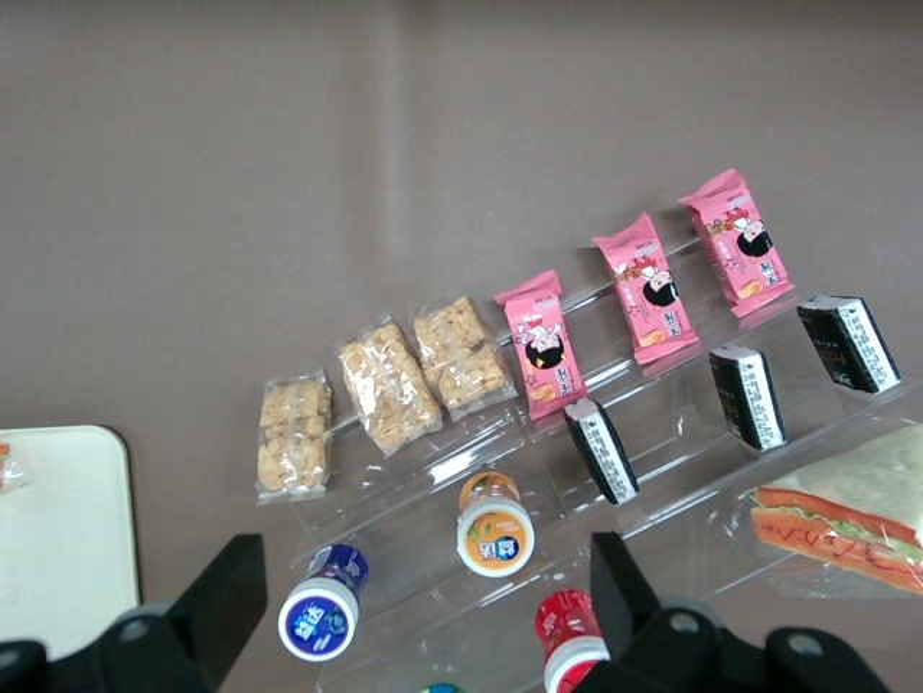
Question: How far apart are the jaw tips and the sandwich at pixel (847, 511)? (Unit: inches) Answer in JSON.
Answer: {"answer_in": 12}

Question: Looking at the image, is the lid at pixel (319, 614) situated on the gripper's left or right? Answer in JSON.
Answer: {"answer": "left"}

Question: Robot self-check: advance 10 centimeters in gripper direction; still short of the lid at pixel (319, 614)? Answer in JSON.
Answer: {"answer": true}

